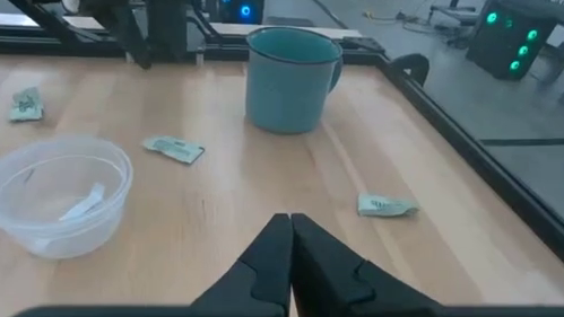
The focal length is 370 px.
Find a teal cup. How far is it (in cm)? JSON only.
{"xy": [282, 90], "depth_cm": 41.0}
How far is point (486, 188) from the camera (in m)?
0.40
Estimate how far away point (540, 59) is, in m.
3.10
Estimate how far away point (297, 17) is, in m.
3.23
